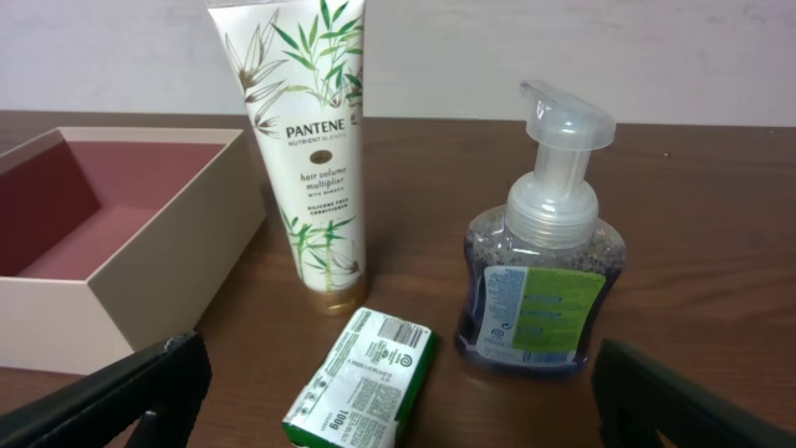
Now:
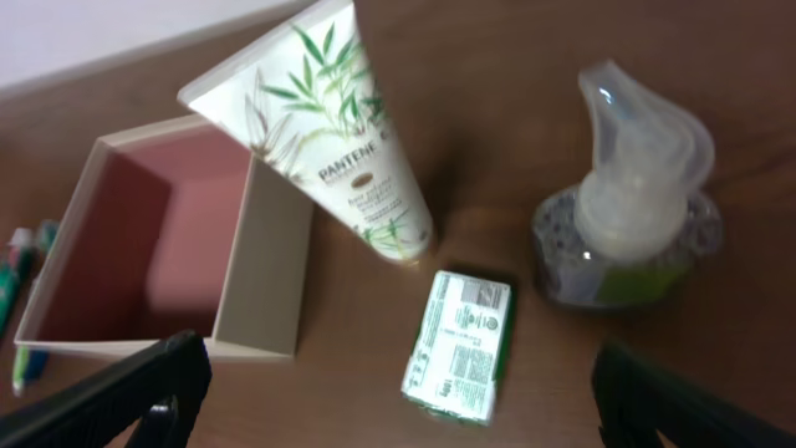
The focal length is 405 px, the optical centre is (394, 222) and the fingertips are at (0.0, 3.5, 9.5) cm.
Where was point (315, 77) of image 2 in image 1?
[317, 38]
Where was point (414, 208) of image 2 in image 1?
[355, 224]
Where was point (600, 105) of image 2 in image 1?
[534, 103]
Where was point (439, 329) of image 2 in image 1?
[347, 359]
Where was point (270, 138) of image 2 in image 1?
[260, 72]
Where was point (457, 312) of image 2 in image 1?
[370, 346]
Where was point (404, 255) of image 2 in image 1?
[330, 285]
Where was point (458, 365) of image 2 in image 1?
[359, 397]
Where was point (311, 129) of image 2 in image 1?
[297, 83]
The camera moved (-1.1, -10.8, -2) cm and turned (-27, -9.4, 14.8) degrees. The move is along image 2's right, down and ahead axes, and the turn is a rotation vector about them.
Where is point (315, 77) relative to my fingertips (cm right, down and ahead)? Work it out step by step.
In image 1: (317, 38)
Lens distortion: small
Without the rotation = (317, 38) rotated by (27, 9.4, -14.8) degrees = (275, -235)
Parallax in y = -235 - 77 = -312 px
Pixels from centre = -235 - 222 = -457 px
Depth = (focal length * move down - pixels from centre * move ahead) / parallax = (405 * (-10.8) - (-457) * (-2)) / (-312) = (-4374 - 914) / (-312) = -5288 / (-312) = 16.9 cm
Right of the camera = (x - centre x) * depth / focal length = (315 - 394) * 16.9 / 405 = -3.3 cm
Down from the camera = (y - centre y) * depth / focal length = (77 - 222) * 16.9 / 405 = -6.1 cm
Offset = (right, down, depth) - fingertips = (-3.3, -6.1, 16.9) - (0.0, 3.5, 9.5) = (-3.3, -9.6, 7.4) cm
Would the fingertips close on that exact spot? no
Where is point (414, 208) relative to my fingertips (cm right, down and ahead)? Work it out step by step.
In image 1: (355, 224)
Lens distortion: small
Without the rotation = (355, 224) rotated by (27, 9.4, -14.8) degrees = (397, 23)
Parallax in y = 23 - 208 = -185 px
Pixels from centre = 23 - 222 = -199 px
Depth = (focal length * move down - pixels from centre * move ahead) / parallax = (405 * (-10.8) - (-199) * (-2)) / (-185) = (-4374 - 398) / (-185) = -4772 / (-185) = 25.8 cm
Right of the camera = (x - centre x) * depth / focal length = (414 - 394) * 25.8 / 405 = 1.3 cm
Down from the camera = (y - centre y) * depth / focal length = (208 - 222) * 25.8 / 405 = -0.9 cm
Offset = (right, down, depth) - fingertips = (1.3, -0.9, 25.8) - (0.0, 3.5, 9.5) = (1.3, -4.4, 16.3) cm
Would the fingertips close on that exact spot? no
